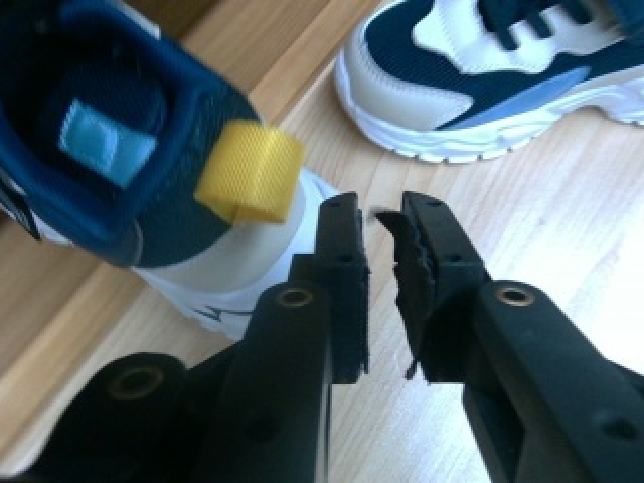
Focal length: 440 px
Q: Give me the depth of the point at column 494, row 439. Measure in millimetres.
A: 69 millimetres.
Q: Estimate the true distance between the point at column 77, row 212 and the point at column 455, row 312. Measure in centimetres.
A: 9.6 centimetres.
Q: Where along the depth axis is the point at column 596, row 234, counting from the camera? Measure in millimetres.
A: 213 millimetres.
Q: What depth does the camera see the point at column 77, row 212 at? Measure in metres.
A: 0.115 metres.
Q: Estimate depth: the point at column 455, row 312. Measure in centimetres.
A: 8.5 centimetres.
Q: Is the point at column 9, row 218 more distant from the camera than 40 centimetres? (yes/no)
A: No.
